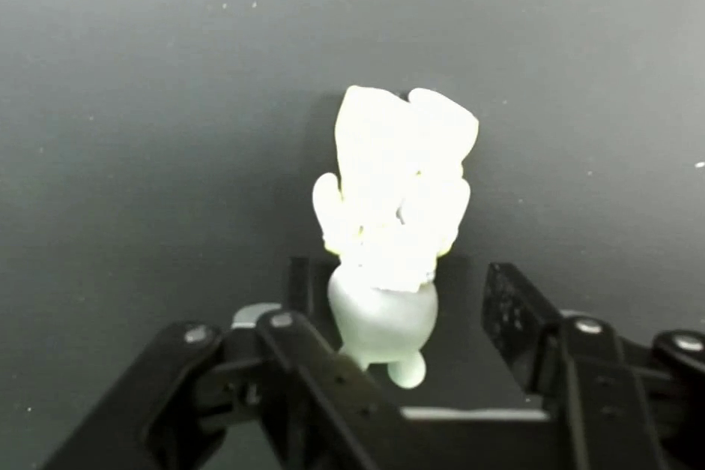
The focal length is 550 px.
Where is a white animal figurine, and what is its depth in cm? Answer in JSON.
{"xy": [389, 211], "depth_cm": 15.7}
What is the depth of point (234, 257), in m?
0.19
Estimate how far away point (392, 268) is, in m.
0.16
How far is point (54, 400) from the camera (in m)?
0.21
